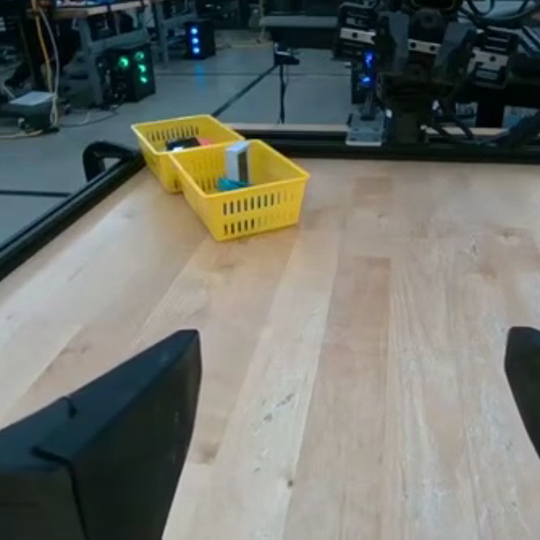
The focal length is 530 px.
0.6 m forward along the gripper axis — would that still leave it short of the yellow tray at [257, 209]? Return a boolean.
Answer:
false
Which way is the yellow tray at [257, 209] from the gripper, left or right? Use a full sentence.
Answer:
The side of the gripper that the yellow tray at [257, 209] is on is the left.
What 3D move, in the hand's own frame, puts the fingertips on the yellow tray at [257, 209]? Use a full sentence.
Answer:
Using the gripper's own axes, the move from the fingertips to the yellow tray at [257, 209] is 0.057 m left, 0.080 m down and 0.409 m forward.
